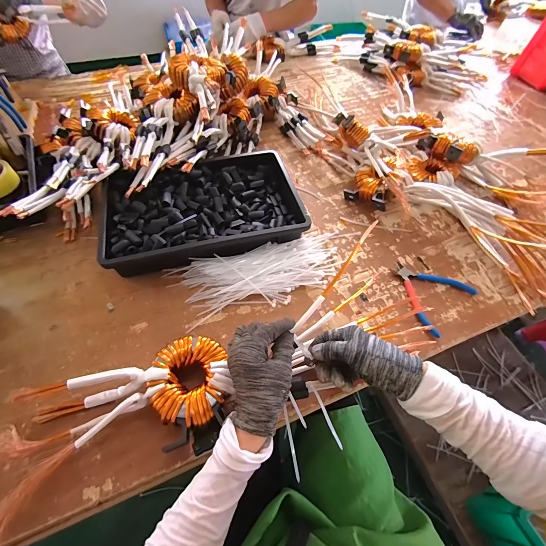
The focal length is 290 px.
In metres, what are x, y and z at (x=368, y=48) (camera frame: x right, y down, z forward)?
(0.365, -0.856, 1.101)

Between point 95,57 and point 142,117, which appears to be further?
point 95,57

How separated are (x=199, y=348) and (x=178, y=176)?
373 mm

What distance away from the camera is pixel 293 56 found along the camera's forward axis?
3.462 feet

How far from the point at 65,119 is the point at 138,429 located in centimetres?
66.7

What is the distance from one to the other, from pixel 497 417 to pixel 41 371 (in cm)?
60.5

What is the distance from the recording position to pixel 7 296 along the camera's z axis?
19.34 inches

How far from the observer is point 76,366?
1.427 ft

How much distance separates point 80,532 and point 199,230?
1290mm

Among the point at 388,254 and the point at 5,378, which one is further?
the point at 388,254

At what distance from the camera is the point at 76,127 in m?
0.631

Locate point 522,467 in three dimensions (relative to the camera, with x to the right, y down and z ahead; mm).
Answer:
(257, 201, 298)

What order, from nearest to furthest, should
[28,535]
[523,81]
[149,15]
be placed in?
[28,535]
[523,81]
[149,15]

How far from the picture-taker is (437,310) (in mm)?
508

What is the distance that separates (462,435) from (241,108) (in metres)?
0.749

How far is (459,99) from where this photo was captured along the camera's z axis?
3.131 feet

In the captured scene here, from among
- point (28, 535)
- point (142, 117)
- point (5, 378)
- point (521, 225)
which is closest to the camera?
point (28, 535)

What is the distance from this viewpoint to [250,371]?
1.044 ft

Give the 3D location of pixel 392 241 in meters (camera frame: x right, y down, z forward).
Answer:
(0.248, -0.066, 0.600)

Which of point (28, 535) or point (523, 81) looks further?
point (523, 81)

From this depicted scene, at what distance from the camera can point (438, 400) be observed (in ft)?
1.062

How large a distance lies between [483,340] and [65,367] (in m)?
1.294

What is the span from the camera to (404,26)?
3.458ft
